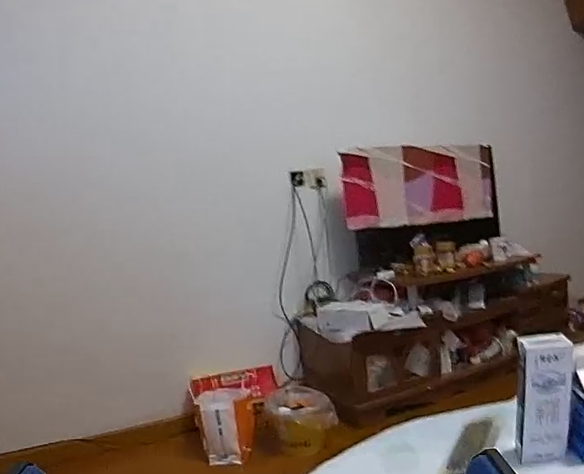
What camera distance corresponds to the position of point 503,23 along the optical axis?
305.9 centimetres

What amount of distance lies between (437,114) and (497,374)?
1.417 metres

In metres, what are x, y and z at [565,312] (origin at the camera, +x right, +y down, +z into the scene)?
(1.531, 0.366, 2.554)

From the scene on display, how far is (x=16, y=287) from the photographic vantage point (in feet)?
6.104

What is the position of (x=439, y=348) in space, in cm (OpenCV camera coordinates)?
(65.6, 47.2, 215.8)

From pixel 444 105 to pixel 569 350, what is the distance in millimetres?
2526

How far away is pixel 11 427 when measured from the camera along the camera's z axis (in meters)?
1.826

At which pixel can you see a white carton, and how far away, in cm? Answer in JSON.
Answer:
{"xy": [544, 398], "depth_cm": 46.6}

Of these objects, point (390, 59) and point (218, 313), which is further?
point (390, 59)

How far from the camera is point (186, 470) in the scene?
1755 millimetres

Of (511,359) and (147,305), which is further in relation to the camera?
(511,359)

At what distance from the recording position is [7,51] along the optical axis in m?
1.852

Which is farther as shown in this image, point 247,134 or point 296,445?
point 247,134

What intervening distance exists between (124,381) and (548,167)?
9.590 feet

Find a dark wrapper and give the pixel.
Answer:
(469, 448)

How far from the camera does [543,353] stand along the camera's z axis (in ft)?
1.526

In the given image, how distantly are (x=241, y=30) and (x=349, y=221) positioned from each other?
40.52 inches

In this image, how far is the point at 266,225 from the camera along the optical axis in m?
2.307

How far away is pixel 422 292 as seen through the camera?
219.8 cm
